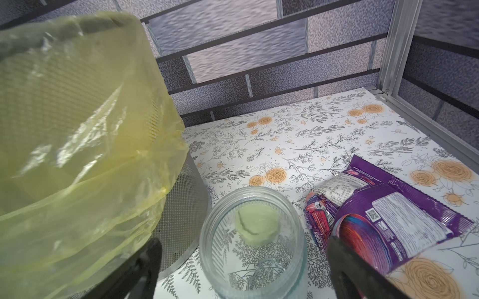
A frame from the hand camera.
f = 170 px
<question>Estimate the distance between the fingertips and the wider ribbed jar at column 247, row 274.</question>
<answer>16.2 centimetres</answer>
